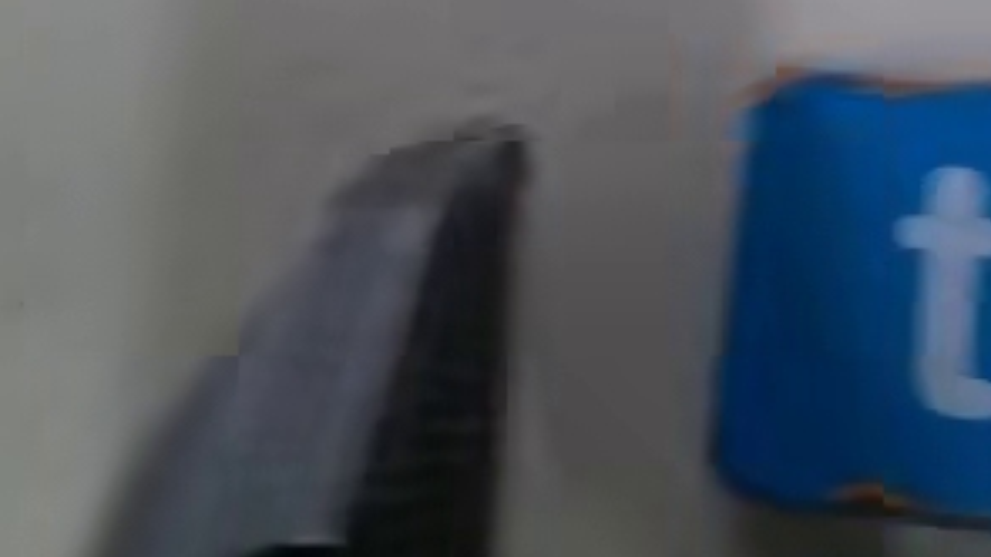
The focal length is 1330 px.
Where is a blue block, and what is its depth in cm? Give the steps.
Pixel: (962, 340)
Edges: (951, 518), (977, 89)
Size in the image = sqrt((977 - 951)**2 + (518 - 89)**2) = 430 px
True size ~ 2.9 cm
Depth = focal length * true size / size in the image = 1330 * 2.9 / 430 = 9.0 cm
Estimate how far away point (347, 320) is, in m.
0.074
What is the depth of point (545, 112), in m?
0.109
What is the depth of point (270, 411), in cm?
6.8
